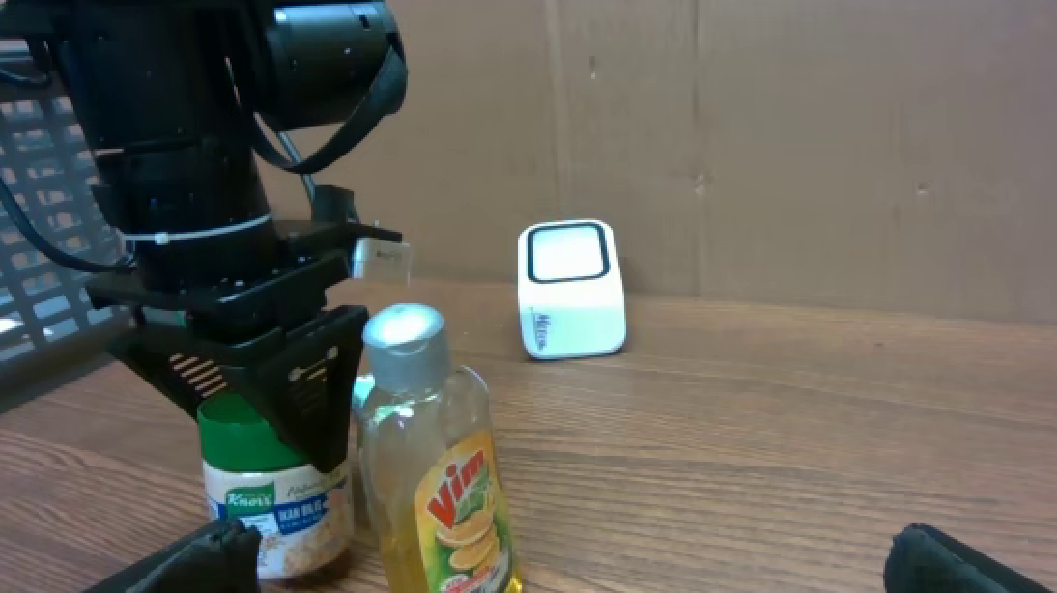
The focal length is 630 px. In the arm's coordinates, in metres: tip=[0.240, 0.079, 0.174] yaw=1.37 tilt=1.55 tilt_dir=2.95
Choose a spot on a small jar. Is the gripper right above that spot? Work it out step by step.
Small jar: at (267, 489)
Going straight down, the gripper lands: below the picture
Error right in the picture ≈ -0.159 m
Error up in the picture ≈ 0.155 m
Picture right, in the arm's axes = (cos(yaw), sin(yaw)) = (cos(1.37), sin(1.37)) = (0.199, 0.980)
Picture up, in the arm's axes = (-sin(yaw), cos(yaw)) = (-0.980, 0.199)
Move = error right × picture right + error up × picture up = -0.159 × (0.199, 0.980) + 0.155 × (-0.980, 0.199) = (-0.184, -0.125) m
Target = tip + move = (0.240, 0.079) + (-0.184, -0.125) = (0.056, -0.046) m
Length of the move = √((-0.184)² + (-0.125)²) = 0.222 m
Lined up (within 0.02 m)? 0.222 ≥ 0.02, so no
